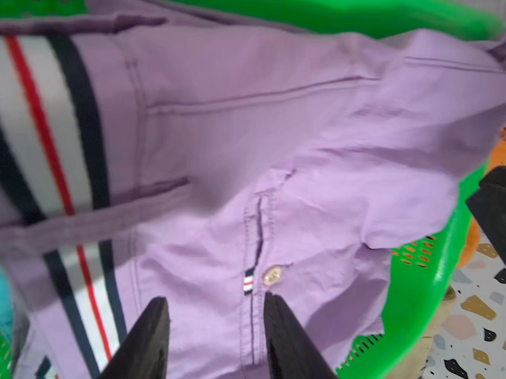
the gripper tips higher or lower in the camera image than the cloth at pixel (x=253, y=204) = lower
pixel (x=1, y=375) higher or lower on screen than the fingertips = lower
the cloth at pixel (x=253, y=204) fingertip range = 5.0 cm
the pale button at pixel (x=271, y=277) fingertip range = 7.9 cm
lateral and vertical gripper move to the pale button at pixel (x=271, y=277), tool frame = 3.4 cm right, 4.9 cm down
